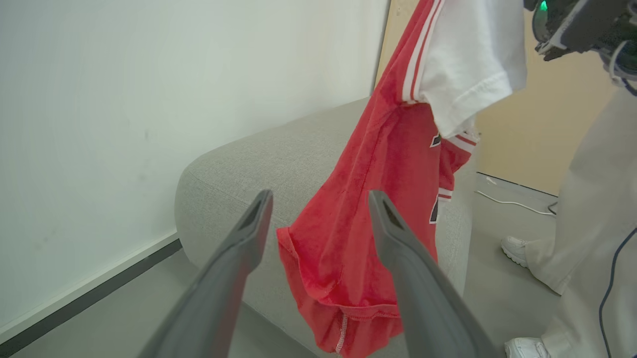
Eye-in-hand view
the surface at (585, 121)–the surface at (196, 94) distance ... 1.62 meters
the surface at (537, 169) z distance from camera ... 1.24 meters
the surface at (112, 157) z distance from camera ... 0.46 meters
sensor-to-surface at (585, 121) distance ... 1.05 meters
estimated depth of the surface at (177, 133) ... 0.57 meters
